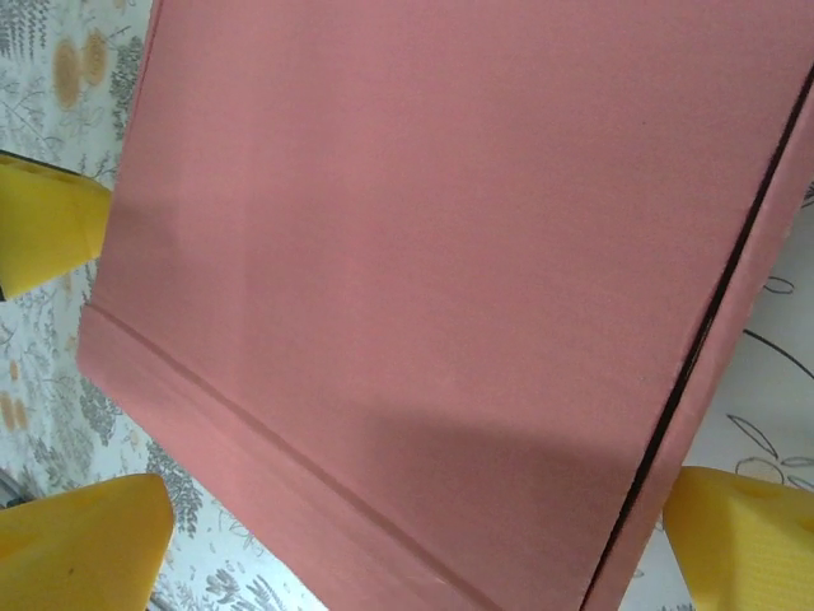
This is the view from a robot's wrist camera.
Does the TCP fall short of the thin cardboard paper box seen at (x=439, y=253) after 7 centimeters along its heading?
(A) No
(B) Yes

A

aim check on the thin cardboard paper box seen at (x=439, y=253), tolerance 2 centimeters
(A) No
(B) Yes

A

